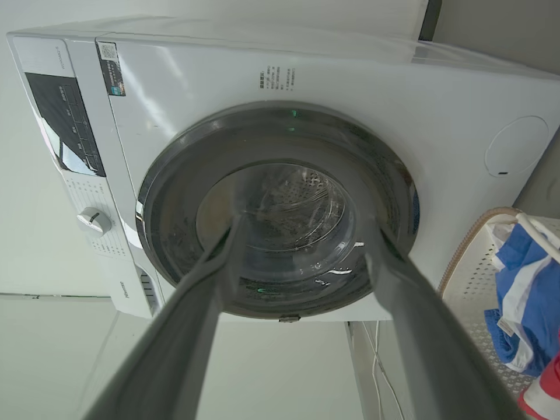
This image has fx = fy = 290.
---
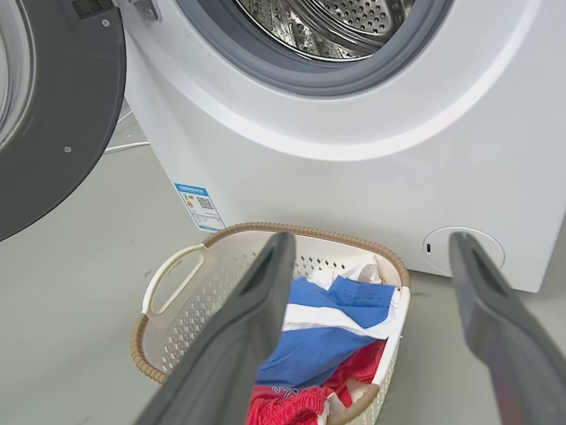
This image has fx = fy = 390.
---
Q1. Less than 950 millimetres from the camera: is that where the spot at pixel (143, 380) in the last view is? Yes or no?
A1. yes

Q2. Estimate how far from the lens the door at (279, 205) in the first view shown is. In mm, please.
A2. 562 millimetres

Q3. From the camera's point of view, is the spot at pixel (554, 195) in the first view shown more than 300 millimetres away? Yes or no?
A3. yes

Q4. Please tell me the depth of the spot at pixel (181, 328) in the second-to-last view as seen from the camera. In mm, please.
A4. 73 millimetres

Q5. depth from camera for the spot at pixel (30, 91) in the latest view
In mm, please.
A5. 477 millimetres

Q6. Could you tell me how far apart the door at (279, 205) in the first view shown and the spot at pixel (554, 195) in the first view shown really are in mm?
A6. 495 millimetres

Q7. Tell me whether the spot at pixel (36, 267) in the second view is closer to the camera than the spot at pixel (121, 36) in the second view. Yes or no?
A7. no

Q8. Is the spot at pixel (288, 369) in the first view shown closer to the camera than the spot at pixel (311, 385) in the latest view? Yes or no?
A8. no

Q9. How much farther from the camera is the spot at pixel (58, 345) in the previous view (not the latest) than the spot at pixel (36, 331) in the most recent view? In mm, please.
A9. 650 millimetres

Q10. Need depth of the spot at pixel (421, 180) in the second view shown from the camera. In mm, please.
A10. 466 millimetres

